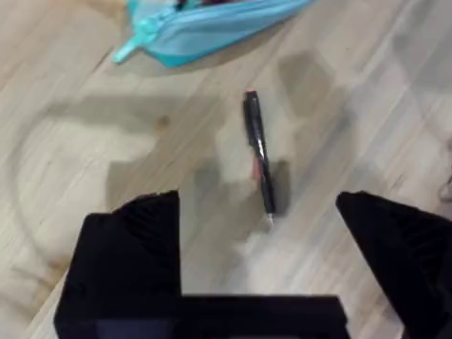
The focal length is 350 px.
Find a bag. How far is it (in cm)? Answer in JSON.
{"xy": [182, 34], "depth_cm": 28.9}
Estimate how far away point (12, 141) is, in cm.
32.9
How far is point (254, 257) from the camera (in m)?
0.37
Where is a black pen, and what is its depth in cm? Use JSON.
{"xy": [253, 115], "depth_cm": 35.1}
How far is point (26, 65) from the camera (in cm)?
32.7
